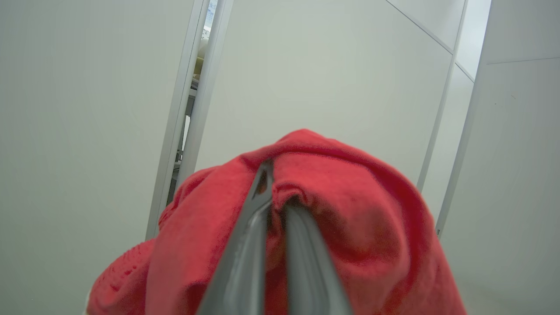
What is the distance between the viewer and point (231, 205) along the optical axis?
0.087 metres

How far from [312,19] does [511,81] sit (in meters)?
0.735

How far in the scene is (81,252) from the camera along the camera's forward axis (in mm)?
452

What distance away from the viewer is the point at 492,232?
72.8cm

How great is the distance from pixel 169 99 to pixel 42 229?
1.222 ft

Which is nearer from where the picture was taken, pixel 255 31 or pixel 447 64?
pixel 255 31

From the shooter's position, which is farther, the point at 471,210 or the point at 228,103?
the point at 471,210

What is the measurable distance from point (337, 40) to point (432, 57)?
23.26 inches

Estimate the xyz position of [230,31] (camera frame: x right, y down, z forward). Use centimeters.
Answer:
(-11.5, -30.0, 51.2)

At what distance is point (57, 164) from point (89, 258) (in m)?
0.224

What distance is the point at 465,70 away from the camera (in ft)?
3.289

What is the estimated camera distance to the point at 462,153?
81.7 centimetres

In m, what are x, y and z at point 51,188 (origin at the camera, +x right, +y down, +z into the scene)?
(-0.451, 0.065, 0.405)

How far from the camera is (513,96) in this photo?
0.699 meters

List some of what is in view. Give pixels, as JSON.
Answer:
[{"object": "clothing", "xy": [372, 227]}]

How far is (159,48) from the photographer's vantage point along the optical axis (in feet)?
1.476

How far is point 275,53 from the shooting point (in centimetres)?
58.1

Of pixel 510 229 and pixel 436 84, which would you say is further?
pixel 436 84
